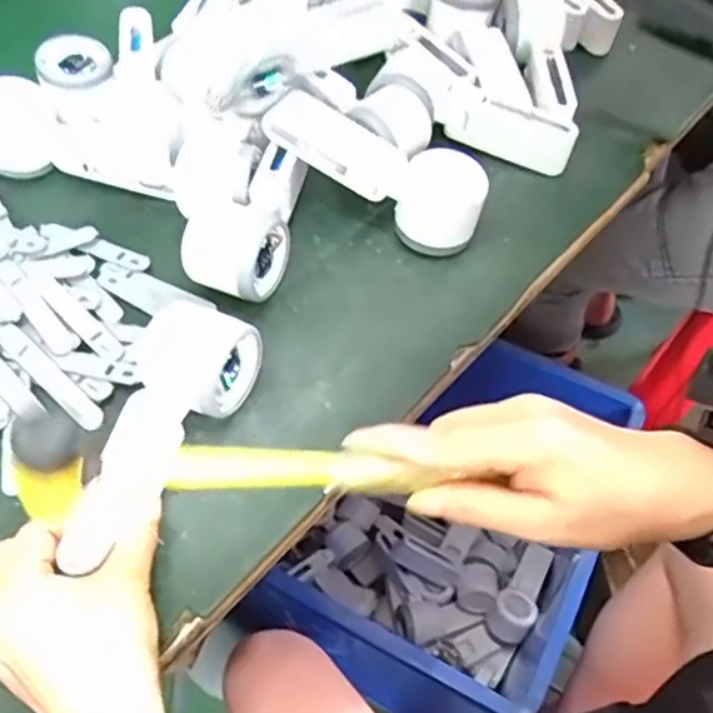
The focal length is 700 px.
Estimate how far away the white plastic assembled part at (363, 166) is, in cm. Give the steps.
Opposite edges: (261, 127), (481, 212)
Actual span ≈ 17.4 cm
Apparent span = √((481 − 261)² + (212 − 127)²) = 236 px
Distance from the camera = focal length × actual span / apparent span = 700 × 17.4 / 236 = 51.6 cm
